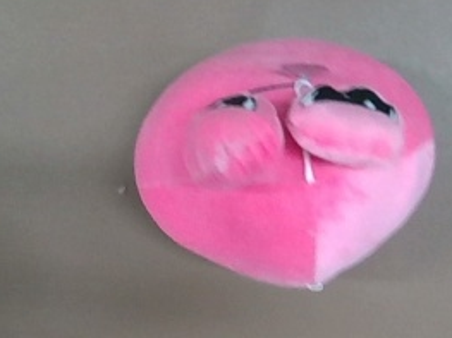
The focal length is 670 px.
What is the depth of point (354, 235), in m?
0.37
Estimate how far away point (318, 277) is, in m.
0.38
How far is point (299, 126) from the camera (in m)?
0.32
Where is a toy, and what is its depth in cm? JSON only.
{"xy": [287, 151], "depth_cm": 33.9}
